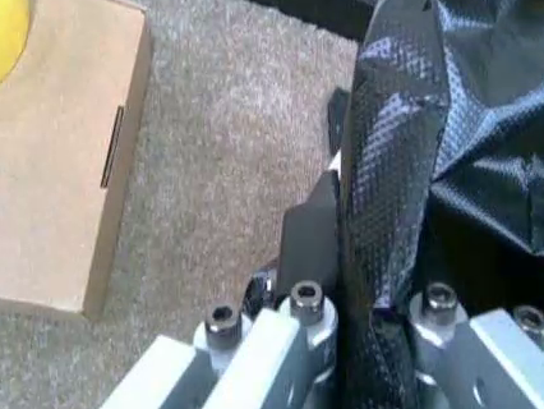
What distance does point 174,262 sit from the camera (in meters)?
0.362

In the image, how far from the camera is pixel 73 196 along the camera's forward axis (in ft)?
0.996

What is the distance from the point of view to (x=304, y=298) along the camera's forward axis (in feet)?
0.300

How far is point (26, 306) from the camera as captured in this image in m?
0.288

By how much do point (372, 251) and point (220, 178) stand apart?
30.4 cm

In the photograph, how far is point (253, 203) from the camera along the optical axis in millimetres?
391

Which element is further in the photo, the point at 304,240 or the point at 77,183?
the point at 77,183

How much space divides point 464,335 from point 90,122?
0.302 meters

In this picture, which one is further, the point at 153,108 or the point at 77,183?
the point at 153,108

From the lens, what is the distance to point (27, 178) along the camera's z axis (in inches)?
11.77

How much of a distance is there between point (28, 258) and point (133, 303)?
0.275 ft

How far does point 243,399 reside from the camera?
0.222 ft

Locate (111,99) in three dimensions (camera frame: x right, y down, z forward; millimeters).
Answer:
(-121, -60, 326)

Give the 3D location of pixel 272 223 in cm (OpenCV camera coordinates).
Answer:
(0.2, 1.3, 39.2)

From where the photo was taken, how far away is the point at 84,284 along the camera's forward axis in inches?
11.50

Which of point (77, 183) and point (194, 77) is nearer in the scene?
point (77, 183)

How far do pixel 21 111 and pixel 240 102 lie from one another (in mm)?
183

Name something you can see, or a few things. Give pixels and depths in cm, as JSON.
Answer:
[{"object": "cardboard box", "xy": [21, 183], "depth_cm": 29.7}]
